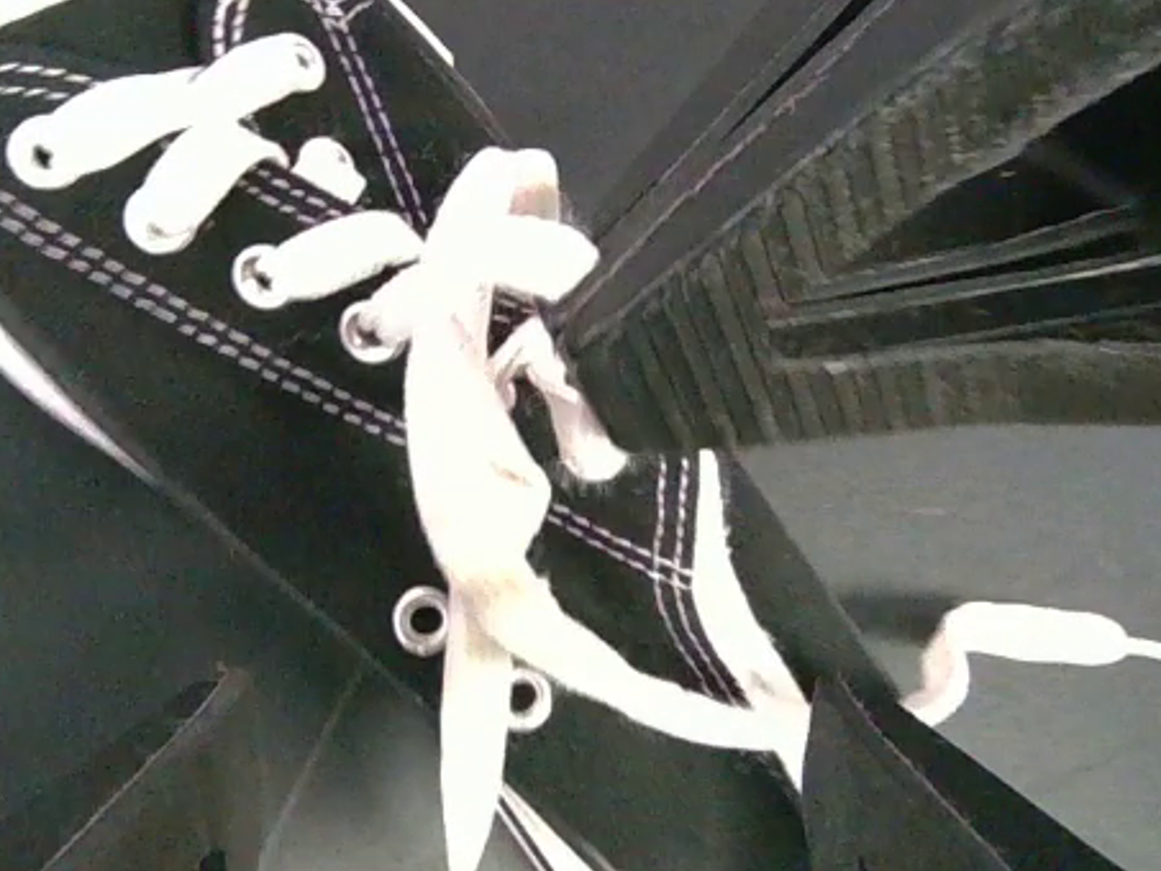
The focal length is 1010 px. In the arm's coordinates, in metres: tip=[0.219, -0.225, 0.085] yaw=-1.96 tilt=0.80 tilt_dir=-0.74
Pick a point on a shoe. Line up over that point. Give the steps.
Shoe: pixel (142, 129)
Spot straight below the gripper: (420, 723)
Error right in the picture ~ -0.044 m
Error up in the picture ~ 0.077 m
Picture right, in the arm's axes = (cos(yaw), sin(yaw)) = (cos(-1.96), sin(-1.96)) = (-0.379, -0.925)
Picture up, in the arm's axes = (-sin(yaw), cos(yaw)) = (0.925, -0.379)
Move = error right * picture right + error up * picture up = -0.044 * (-0.379, -0.925) + 0.077 * (0.925, -0.379) = (0.088, 0.012) m
New position = tip + move = (0.219, -0.225) + (0.088, 0.012) = (0.307, -0.213) m
Length of the move = sqrt(0.088**2 + 0.012**2) = 0.089 m
Lined up before moving (within 0.02 m)? 0.089 >= 0.02, so no
